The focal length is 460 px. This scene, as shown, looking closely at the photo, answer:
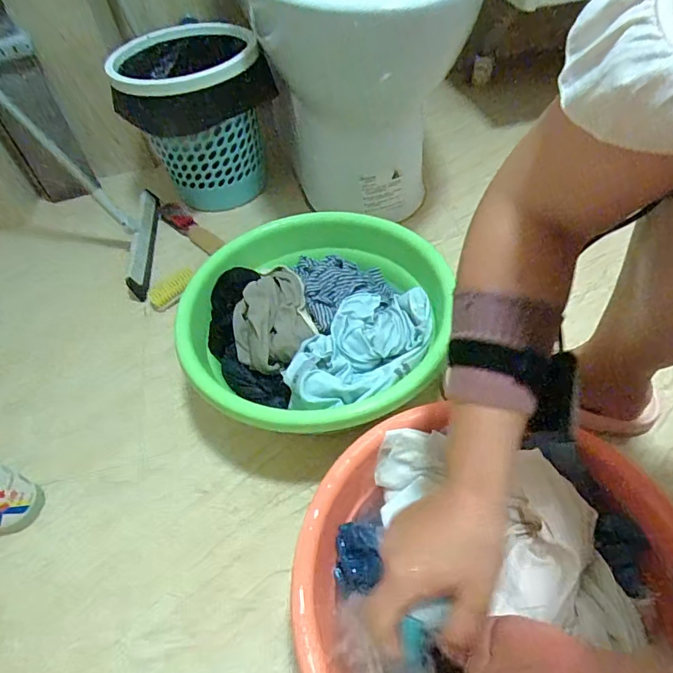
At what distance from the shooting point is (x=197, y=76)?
2.331ft

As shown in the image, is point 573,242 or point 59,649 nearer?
point 573,242

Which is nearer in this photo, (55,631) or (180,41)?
(55,631)

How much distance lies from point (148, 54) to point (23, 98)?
263mm

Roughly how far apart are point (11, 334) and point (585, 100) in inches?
33.68

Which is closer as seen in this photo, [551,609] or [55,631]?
[551,609]

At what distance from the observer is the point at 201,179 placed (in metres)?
0.880

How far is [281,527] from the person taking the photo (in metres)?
0.543

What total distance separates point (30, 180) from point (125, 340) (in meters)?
0.486

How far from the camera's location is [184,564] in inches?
20.78

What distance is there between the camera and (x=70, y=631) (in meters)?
0.492

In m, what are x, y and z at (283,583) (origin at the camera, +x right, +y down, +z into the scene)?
(-0.058, 0.272, 0.505)

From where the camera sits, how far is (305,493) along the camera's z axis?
566 mm

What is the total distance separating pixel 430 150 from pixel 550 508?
0.759 metres

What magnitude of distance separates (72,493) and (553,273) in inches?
24.36

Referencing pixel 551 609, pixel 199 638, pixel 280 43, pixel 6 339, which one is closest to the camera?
pixel 551 609

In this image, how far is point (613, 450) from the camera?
56.8 cm

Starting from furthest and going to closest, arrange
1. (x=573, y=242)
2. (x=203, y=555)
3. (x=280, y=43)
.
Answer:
(x=280, y=43)
(x=203, y=555)
(x=573, y=242)

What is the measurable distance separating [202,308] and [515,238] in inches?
17.34

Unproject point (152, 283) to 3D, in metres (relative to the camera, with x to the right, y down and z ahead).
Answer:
(-0.321, -0.092, 0.801)

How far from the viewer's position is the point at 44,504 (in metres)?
0.587

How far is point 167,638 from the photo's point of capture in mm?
481

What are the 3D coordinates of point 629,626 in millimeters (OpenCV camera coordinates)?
(219, 217, 343)
